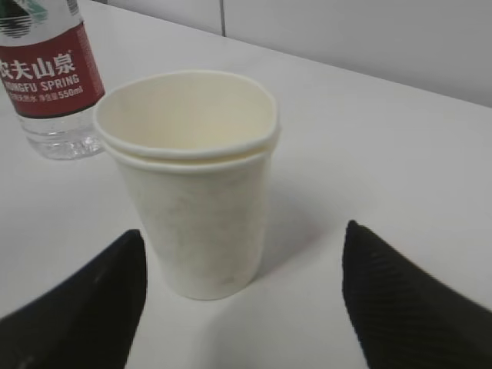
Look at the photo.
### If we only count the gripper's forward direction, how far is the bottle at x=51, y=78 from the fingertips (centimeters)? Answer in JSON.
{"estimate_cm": 15.2}

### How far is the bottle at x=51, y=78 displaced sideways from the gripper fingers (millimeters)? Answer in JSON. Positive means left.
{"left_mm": 122}

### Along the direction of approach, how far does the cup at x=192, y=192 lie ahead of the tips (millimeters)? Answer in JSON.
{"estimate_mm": 25}

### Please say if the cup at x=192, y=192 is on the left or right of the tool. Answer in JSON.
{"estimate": "left"}

